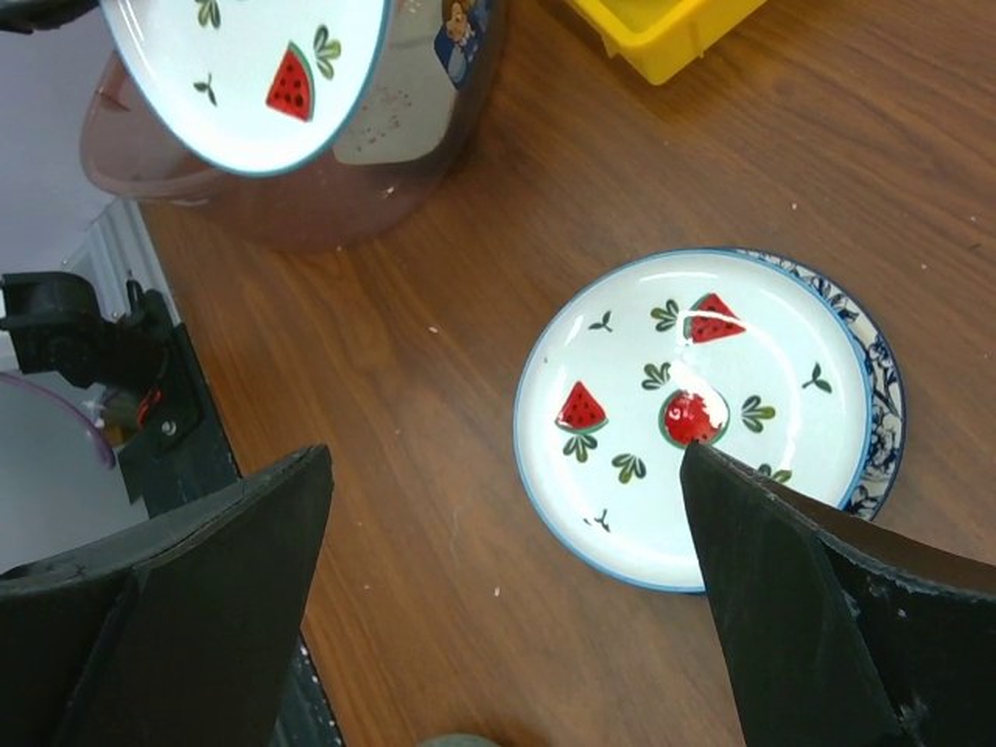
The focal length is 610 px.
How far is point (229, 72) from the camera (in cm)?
31.3
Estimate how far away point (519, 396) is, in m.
0.41
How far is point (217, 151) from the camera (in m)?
0.32
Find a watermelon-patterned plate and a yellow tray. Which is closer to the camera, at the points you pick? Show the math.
Watermelon-patterned plate: pixel (721, 349), depth ≈ 37.0 cm
Yellow tray: pixel (659, 35), depth ≈ 41.8 cm
Comparison: 37.0 < 41.8
Answer: watermelon-patterned plate
